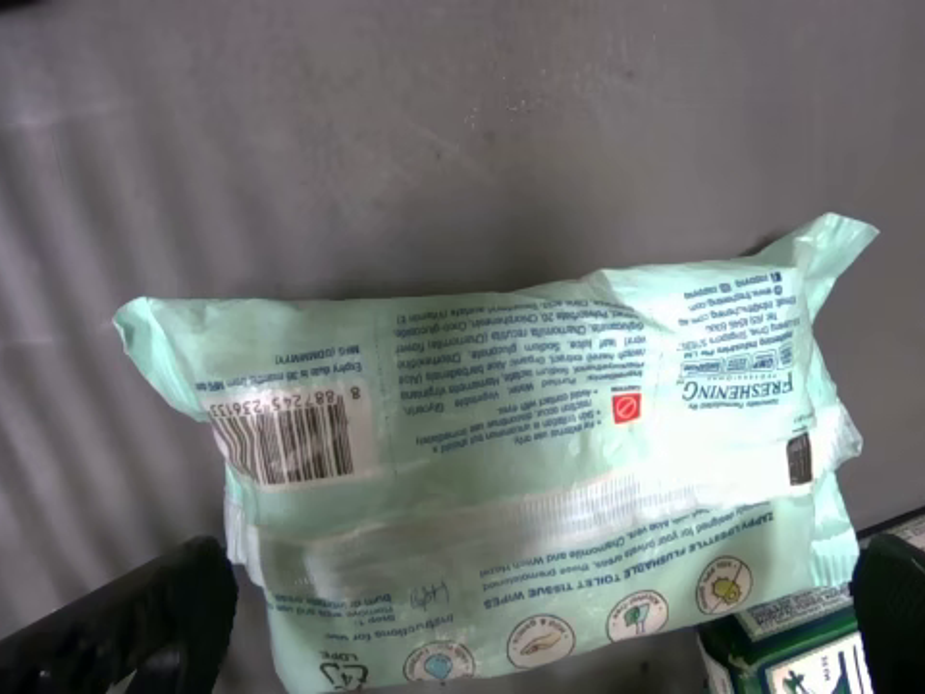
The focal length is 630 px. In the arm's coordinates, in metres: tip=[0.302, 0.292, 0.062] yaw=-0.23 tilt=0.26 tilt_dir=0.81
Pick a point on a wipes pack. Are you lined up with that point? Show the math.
Wipes pack: at (530, 480)
Spot straight below the gripper: (532, 534)
Offset right in the picture ≈ 0.000 m
Offset up in the picture ≈ 0.009 m
Picture right, in the arm's axes = (cos(yaw), sin(yaw)) = (cos(-0.23), sin(-0.23)) = (0.974, -0.228)
Picture up, in the arm's axes = (-sin(yaw), cos(yaw)) = (0.228, 0.974)
Move = offset right × picture right + offset up × picture up = 0.000 × (0.974, -0.228) + 0.009 × (0.228, 0.974) = (0.002, 0.009) m
Target = tip + move = (0.302, 0.292) + (0.002, 0.009) = (0.304, 0.301) m
Distance to move = √(0.002² + 0.009²) = 0.009 m
Lined up (within 0.02 m)? 0.009 < 0.02, so yes
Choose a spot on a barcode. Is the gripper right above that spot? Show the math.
Barcode: at (286, 444)
Spot straight below the gripper: (532, 534)
Offset right in the picture ≈ -0.038 m
Offset up in the picture ≈ 0.019 m
Picture right, in the arm's axes = (cos(yaw), sin(yaw)) = (cos(-0.23), sin(-0.23)) = (0.974, -0.228)
Picture up, in the arm's axes = (-sin(yaw), cos(yaw)) = (0.228, 0.974)
Move = offset right × picture right + offset up × picture up = -0.038 × (0.974, -0.228) + 0.019 × (0.228, 0.974) = (-0.033, 0.027) m
Target = tip + move = (0.302, 0.292) + (-0.033, 0.027) = (0.269, 0.319) m
Distance to move = √((-0.033)² + 0.027²) = 0.043 m
Lined up (within 0.02 m)? 0.043 ≥ 0.02, so no
